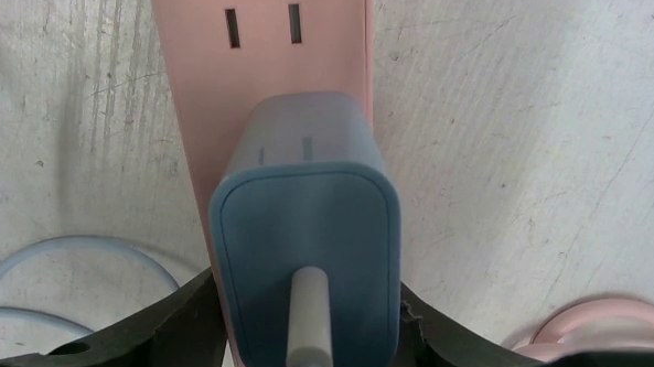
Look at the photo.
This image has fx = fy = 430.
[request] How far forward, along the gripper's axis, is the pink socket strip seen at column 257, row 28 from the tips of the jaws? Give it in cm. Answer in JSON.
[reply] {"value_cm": 1.8}
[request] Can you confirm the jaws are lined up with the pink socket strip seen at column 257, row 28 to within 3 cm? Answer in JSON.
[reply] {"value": false}
